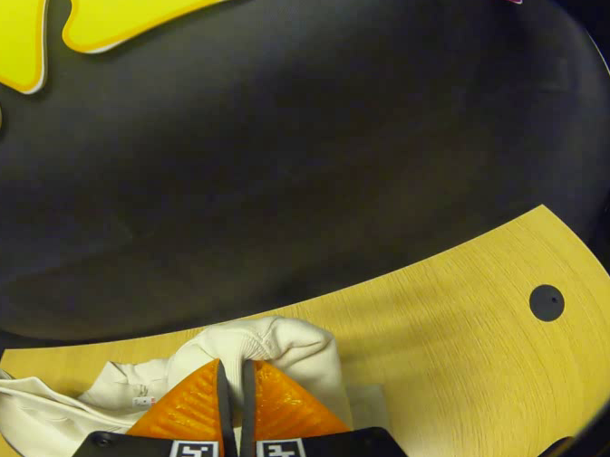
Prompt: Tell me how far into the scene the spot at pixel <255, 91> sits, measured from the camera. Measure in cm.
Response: About 19.8 cm

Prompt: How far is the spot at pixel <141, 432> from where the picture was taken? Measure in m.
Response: About 0.057 m

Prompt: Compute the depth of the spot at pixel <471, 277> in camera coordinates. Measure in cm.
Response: About 31.9 cm

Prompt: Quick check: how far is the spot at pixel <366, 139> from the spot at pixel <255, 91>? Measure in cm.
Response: About 10.7 cm

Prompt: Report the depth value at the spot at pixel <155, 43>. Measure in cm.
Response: About 15.1 cm

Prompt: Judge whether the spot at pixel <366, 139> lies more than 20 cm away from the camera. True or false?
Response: True

